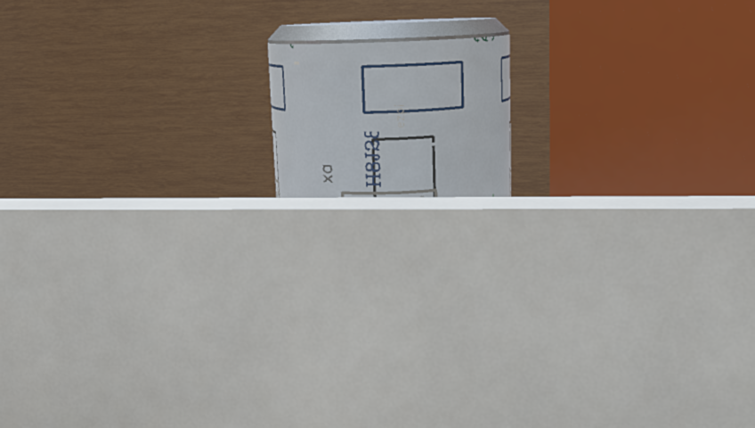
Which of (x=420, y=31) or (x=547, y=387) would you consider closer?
(x=547, y=387)

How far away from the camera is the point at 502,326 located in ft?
0.66

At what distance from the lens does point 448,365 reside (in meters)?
0.20

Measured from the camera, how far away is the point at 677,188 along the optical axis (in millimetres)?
1229

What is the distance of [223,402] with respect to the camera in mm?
216

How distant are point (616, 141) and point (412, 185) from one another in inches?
45.61

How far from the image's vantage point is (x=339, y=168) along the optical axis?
0.29m

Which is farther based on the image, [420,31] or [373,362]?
[420,31]

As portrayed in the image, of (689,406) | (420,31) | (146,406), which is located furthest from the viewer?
(420,31)

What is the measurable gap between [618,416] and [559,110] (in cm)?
143.4

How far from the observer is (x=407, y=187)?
28.4cm

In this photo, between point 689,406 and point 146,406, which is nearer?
point 689,406

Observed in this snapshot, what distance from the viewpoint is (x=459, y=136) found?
28.6 centimetres

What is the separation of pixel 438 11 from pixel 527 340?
2.95 m

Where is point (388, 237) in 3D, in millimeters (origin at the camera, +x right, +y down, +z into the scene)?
(2, 5, 202)

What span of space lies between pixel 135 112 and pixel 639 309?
10.954 ft

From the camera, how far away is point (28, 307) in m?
0.22

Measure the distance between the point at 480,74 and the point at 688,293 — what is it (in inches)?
4.45

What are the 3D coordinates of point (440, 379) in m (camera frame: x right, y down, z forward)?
(0.013, 0.034, 0.206)

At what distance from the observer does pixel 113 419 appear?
0.22 m

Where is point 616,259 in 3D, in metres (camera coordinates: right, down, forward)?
(0.046, 0.009, 0.195)

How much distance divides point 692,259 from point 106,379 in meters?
0.12

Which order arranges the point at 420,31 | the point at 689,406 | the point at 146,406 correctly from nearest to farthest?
the point at 689,406 < the point at 146,406 < the point at 420,31
